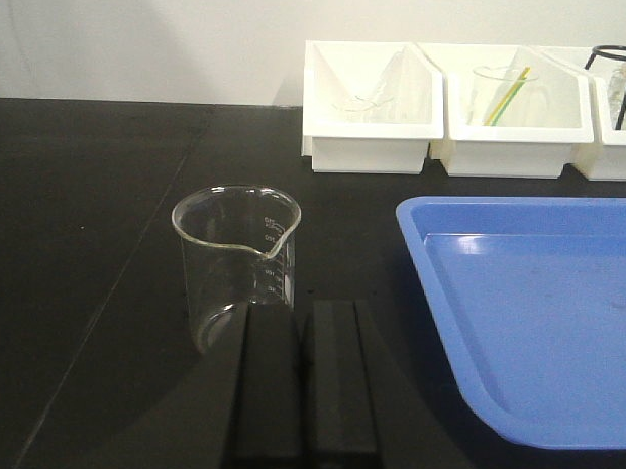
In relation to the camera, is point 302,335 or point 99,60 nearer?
point 302,335

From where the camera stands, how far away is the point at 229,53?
763 mm

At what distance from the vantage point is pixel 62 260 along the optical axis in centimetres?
41.7

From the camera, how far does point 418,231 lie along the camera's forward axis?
456 millimetres

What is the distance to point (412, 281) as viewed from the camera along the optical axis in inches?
15.98

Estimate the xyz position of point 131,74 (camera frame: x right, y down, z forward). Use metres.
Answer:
(-0.289, -0.256, 0.779)

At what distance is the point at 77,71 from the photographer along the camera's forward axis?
0.78 metres

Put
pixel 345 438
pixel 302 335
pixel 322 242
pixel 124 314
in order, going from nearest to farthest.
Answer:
pixel 345 438, pixel 302 335, pixel 124 314, pixel 322 242

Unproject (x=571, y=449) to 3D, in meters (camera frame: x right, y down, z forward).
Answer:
(0.124, 0.103, 0.249)

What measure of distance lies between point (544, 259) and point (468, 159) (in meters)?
0.17

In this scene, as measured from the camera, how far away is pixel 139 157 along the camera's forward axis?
0.61 metres

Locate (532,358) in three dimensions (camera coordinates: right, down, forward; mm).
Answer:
(144, 81, 336)

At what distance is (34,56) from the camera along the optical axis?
30.12 inches

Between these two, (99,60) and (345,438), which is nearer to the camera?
(345,438)

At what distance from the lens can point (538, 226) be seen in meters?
0.47

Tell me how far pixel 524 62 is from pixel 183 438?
73.1 centimetres

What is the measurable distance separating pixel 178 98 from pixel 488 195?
1.687 ft

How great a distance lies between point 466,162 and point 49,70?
654 mm

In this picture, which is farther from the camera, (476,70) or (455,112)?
(476,70)

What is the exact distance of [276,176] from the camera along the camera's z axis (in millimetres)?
572

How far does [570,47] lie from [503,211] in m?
0.39

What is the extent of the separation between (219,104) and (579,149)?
1.714 ft

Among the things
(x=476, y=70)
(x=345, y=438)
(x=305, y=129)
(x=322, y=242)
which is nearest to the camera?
(x=345, y=438)
